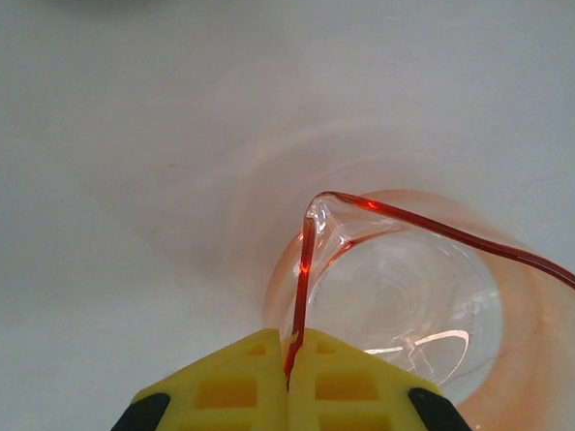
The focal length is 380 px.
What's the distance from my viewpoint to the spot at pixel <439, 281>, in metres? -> approx. 0.174 m
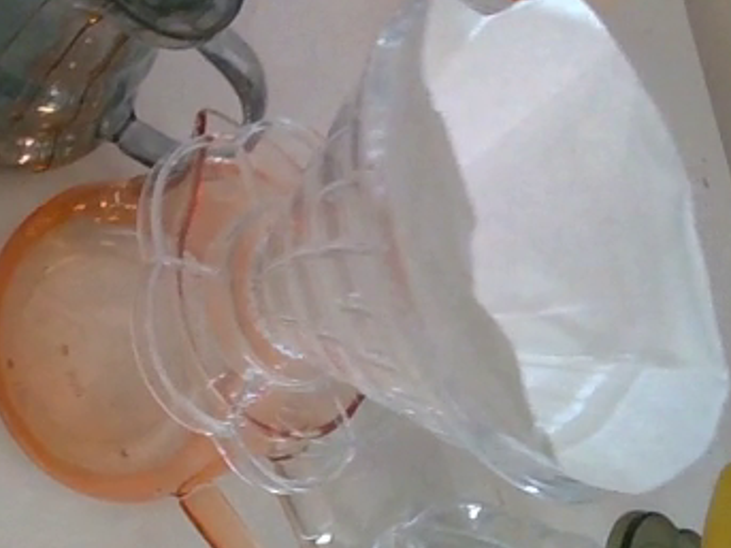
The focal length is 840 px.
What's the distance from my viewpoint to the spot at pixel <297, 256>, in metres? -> approx. 0.170 m
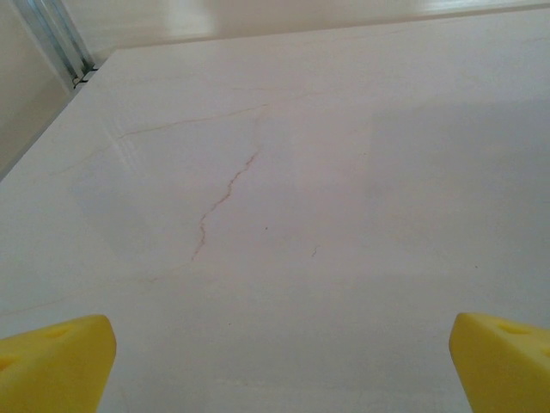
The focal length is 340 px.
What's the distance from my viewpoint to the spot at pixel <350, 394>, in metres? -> approx. 0.139 m
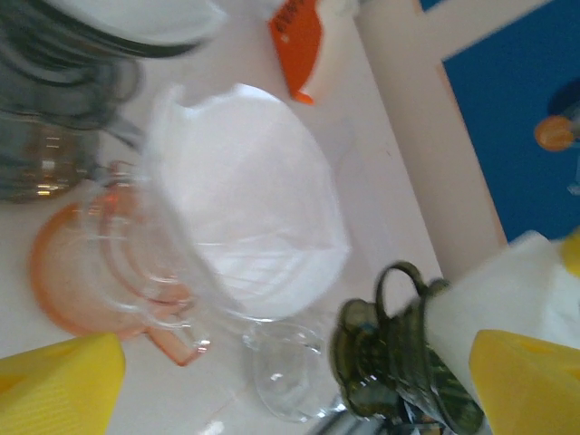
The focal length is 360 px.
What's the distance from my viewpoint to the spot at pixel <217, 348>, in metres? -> approx. 0.308 m
